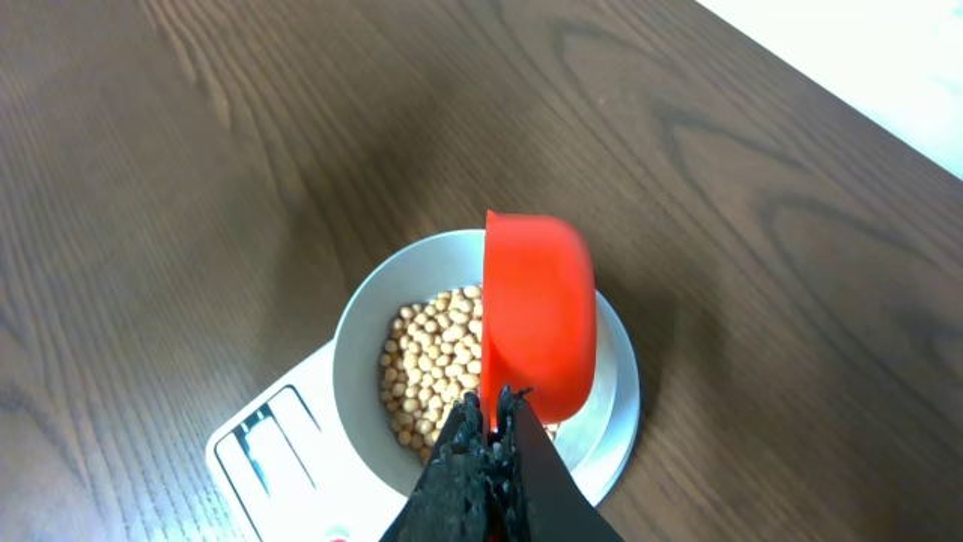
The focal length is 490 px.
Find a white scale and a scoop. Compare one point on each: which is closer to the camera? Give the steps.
White scale: pixel (303, 490), depth ≈ 25.0 cm
Scoop: pixel (539, 280), depth ≈ 12.6 cm
Compare the depths: 12.6 < 25.0
Closer to the camera: scoop
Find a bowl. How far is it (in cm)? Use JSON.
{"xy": [437, 264], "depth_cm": 24.0}
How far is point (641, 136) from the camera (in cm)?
34.2
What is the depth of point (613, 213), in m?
0.32
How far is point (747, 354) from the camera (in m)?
0.28
